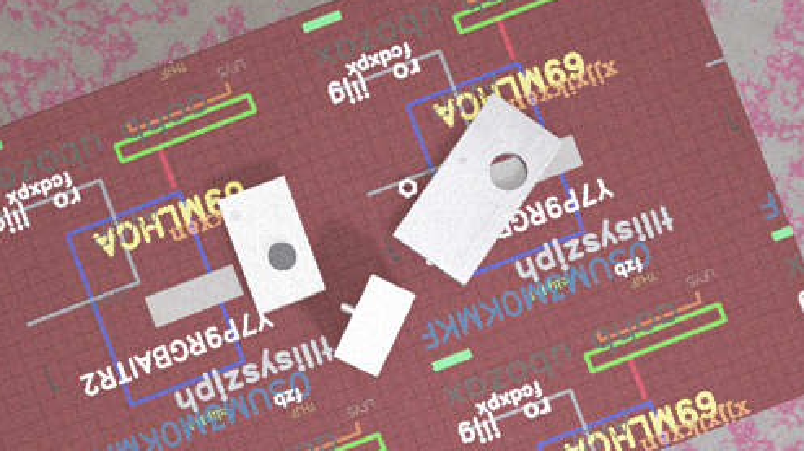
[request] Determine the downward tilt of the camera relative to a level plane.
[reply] 83°
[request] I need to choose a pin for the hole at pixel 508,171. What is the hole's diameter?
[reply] 0.038 metres
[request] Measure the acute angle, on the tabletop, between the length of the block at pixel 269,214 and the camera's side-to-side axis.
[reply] 70°
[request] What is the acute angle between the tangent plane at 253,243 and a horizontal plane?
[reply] 0°
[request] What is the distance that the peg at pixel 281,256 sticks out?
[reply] 0.009 metres
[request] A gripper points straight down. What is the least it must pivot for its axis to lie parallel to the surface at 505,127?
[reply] 90°
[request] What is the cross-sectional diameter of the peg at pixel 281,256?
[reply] 0.028 metres
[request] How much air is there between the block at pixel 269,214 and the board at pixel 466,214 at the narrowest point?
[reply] 0.080 metres
